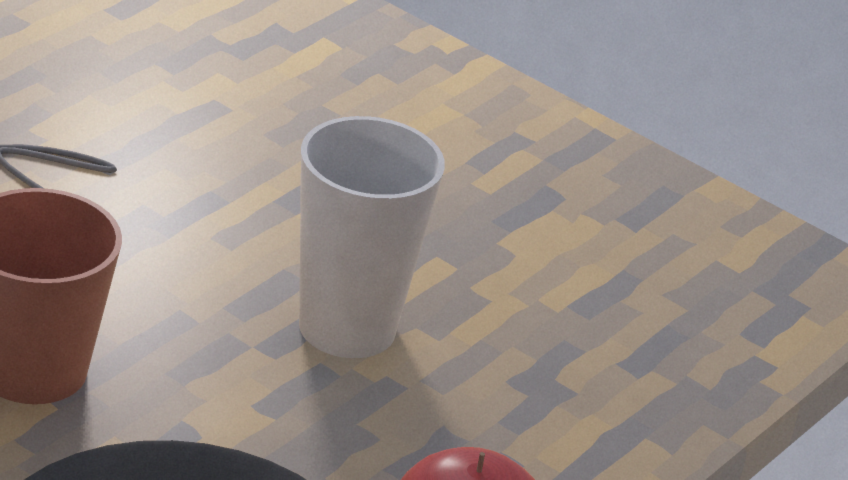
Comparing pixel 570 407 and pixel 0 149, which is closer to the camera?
pixel 570 407

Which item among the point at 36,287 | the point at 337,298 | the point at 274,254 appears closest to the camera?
the point at 36,287

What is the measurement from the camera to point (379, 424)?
1366 mm

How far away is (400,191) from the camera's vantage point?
4.609 feet

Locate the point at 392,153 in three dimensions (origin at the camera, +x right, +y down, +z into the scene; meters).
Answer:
(-0.016, -0.044, 1.398)

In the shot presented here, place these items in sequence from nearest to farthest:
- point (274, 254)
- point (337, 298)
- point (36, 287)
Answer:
point (36, 287), point (337, 298), point (274, 254)

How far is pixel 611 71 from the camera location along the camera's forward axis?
3.02m

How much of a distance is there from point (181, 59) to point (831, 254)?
398 millimetres

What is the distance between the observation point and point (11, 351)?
4.326 feet

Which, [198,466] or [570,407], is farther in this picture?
[570,407]

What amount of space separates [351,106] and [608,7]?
1.57 m

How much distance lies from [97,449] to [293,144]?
0.32 metres

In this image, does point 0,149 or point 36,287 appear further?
point 0,149

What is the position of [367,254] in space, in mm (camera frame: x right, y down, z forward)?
(-28, 7, 1359)

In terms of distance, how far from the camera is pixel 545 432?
137.9 centimetres

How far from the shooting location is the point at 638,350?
144.5 cm

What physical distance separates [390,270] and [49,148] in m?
0.25

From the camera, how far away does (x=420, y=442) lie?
4.458ft

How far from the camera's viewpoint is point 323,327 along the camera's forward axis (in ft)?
4.58

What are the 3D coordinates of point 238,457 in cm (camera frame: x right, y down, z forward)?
(-8.8, 10.3, 129.8)

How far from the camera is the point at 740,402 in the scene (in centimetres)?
142.0

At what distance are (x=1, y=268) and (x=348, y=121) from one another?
189 millimetres

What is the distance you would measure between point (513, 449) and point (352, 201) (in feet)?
0.49
